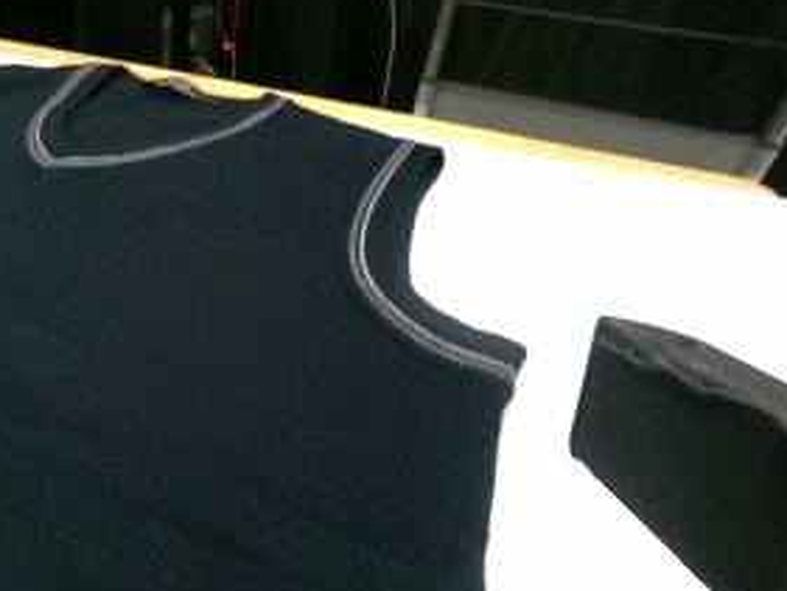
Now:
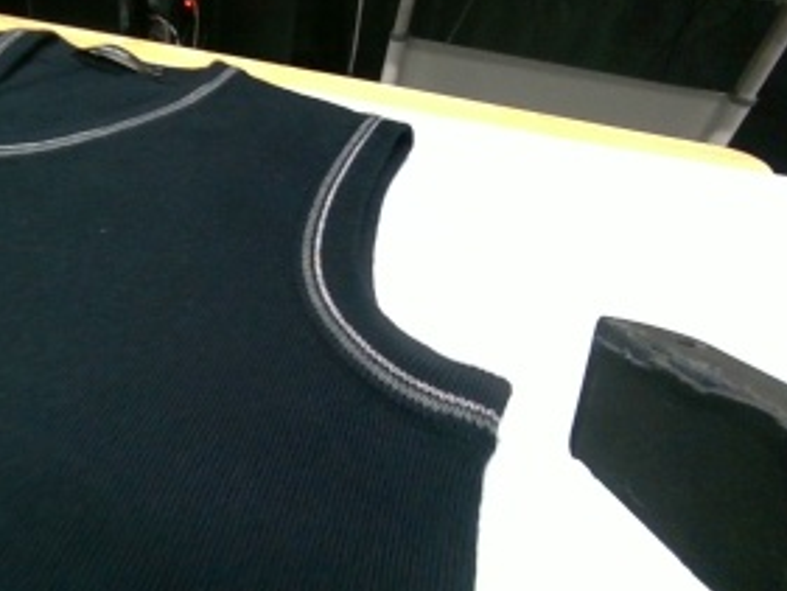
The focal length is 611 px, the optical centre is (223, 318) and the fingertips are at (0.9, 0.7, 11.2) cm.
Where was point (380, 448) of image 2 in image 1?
[416, 390]
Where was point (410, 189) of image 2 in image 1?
[443, 203]
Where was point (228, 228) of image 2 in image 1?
[284, 226]
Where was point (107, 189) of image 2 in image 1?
[180, 193]
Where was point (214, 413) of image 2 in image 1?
[279, 363]
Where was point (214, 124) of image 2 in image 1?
[269, 144]
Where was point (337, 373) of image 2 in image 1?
[380, 337]
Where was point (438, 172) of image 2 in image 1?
[467, 188]
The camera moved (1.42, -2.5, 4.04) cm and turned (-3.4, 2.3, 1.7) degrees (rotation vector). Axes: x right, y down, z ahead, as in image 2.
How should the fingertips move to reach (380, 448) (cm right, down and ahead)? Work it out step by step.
Same point in image 1: (416, 390)
Lens distortion: small
Corrected for the turn = (416, 390) rotated by (3.4, -2.3, -1.7) degrees = (390, 348)
Shift in y = 348 - 448 = -100 px
Pixels from centre = 348 - 318 = 30 px
Depth = (focal length × move down - pixels from centre × move ahead) / shift = (611 × (-2.5) - 30 × 4.04) / (-100) = (-1527.5 - 121.2) / (-100) = -1648.7 / (-100) = 16.5 cm
Right of the camera = (x - centre x) × depth / focal length = (380 - 223) × 16.5 / 611 = 4.2 cm
Down from the camera = (y - centre y) × depth / focal length = (448 - 318) × 16.5 / 611 = 3.5 cm
Offset = (right, down, depth) - fingertips = (4.2, 3.5, 16.5) - (0.9, 0.7, 11.2) = (3.3, 2.8, 5.3) cm
Between the fingers? no
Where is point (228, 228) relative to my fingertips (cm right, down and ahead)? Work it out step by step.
Same point in image 1: (284, 226)
Lens distortion: small
Corrected for the turn = (284, 226) rotated by (3.4, -2.3, -1.7) degrees = (257, 187)
Shift in y = 187 - 228 = -41 px
Pixels from centre = 187 - 318 = -131 px
Depth = (focal length × move down - pixels from centre × move ahead) / shift = (611 × (-2.5) - (-131) × 4.04) / (-41) = (-1527.5 - (-529.24)) / (-41) = -998.26 / (-41) = 24.3 cm
Right of the camera = (x - centre x) × depth / focal length = (228 - 223) × 24.3 / 611 = 0.2 cm
Down from the camera = (y - centre y) × depth / focal length = (228 - 318) × 24.3 / 611 = -3.6 cm
Offset = (right, down, depth) - fingertips = (0.2, -3.6, 24.3) - (0.9, 0.7, 11.2) = (-0.7, -4.3, 13.1) cm
Between the fingers? no
